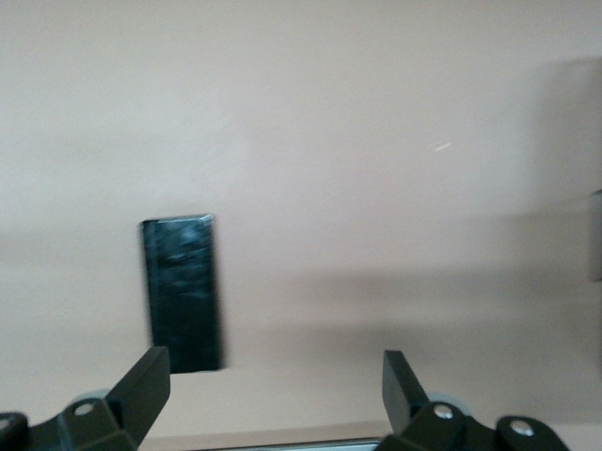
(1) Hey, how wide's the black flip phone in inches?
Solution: 2.8
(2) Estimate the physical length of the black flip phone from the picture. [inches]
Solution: 6.2
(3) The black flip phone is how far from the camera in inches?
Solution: 14.5
